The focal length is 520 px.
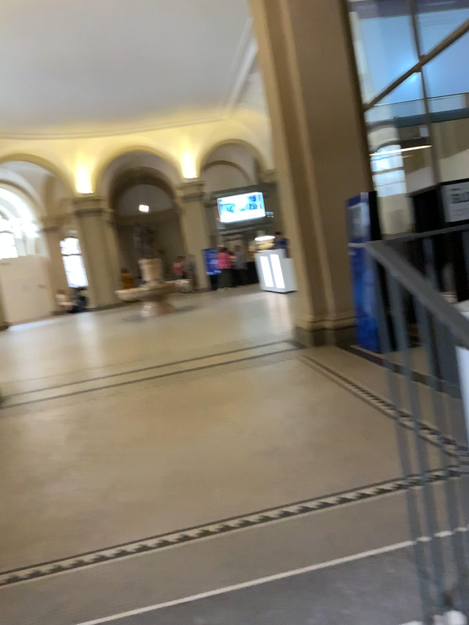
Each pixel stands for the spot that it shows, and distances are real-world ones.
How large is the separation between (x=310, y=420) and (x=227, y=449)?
0.56m

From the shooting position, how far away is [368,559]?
1657 mm

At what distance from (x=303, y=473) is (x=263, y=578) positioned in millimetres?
766

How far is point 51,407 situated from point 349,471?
3.10m

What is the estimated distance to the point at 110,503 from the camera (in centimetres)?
243

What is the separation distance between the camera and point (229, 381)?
176 inches

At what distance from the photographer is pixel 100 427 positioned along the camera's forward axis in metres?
3.73

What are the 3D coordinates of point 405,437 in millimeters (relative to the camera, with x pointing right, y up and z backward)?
(797, -592, -2449)

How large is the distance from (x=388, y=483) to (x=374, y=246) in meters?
1.22

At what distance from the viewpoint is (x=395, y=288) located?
1.18 m

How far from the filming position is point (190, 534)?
201 centimetres

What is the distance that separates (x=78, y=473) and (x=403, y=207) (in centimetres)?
266

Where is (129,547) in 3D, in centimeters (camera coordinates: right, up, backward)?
(-41, -91, -200)

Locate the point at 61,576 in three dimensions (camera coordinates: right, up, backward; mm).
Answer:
(-630, -960, -1890)

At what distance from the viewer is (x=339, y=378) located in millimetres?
3969

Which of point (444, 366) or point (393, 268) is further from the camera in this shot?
point (393, 268)

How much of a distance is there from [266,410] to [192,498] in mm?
1221

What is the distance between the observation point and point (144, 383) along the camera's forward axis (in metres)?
4.98

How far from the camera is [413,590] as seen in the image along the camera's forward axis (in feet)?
4.88
